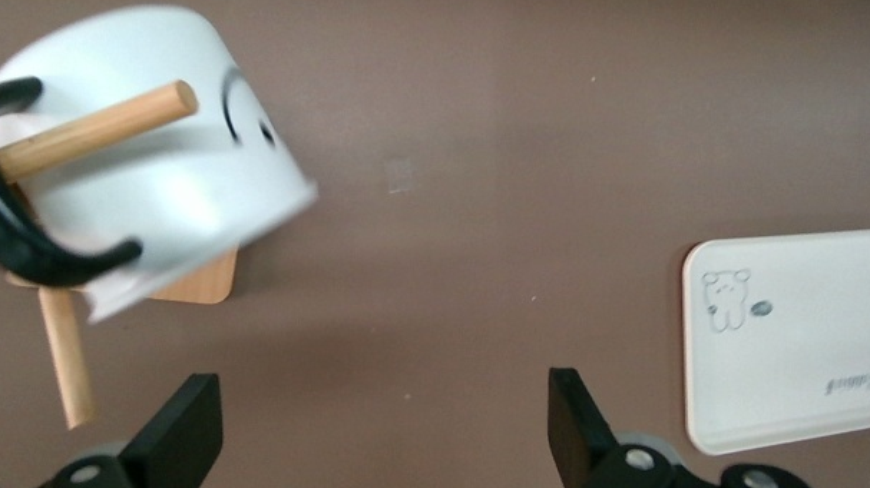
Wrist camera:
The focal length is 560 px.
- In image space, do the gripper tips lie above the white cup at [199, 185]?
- No.
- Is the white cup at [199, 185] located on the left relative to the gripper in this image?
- yes
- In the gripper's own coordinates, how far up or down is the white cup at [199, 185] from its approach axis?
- The gripper's vertical error to the white cup at [199, 185], expressed in its own frame, is 2.2 in up.
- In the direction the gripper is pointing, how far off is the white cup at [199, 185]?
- Ignoring sideways offset, the white cup at [199, 185] is ahead of the fingertips along the gripper's axis by 0.8 in.
